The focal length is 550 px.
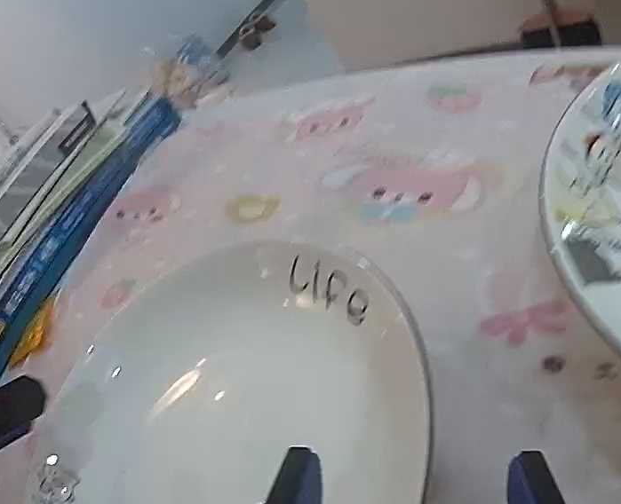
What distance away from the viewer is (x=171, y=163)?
0.415 m

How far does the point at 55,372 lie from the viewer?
33.3 cm

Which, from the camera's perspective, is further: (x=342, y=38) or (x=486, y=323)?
(x=342, y=38)

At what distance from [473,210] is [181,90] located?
102.09 inches

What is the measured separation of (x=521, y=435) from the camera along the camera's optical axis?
15.2 cm

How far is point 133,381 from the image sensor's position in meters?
0.257

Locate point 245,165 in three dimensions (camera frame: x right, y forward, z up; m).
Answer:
(-0.044, 0.358, 0.057)

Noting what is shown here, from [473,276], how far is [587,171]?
6.0 cm

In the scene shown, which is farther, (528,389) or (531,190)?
(531,190)

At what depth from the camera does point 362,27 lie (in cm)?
171.6

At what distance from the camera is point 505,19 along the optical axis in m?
1.453

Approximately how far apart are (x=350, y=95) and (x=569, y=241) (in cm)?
22.5

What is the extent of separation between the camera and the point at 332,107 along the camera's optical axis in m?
0.352

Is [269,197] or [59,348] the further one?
[59,348]

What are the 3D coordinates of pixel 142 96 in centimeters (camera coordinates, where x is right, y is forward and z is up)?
(-15.9, 48.0, 14.6)

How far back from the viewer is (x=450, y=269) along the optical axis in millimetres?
212

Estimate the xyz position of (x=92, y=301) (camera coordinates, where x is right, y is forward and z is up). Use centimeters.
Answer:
(-15.4, 36.1, -3.0)

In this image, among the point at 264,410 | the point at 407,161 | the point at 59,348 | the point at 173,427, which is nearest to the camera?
the point at 264,410

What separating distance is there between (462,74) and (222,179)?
6.60 inches

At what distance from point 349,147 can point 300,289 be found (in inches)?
4.48

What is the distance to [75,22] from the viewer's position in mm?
2302

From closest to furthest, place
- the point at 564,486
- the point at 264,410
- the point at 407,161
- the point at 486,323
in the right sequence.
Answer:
the point at 564,486
the point at 486,323
the point at 264,410
the point at 407,161

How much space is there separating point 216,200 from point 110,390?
14.4cm
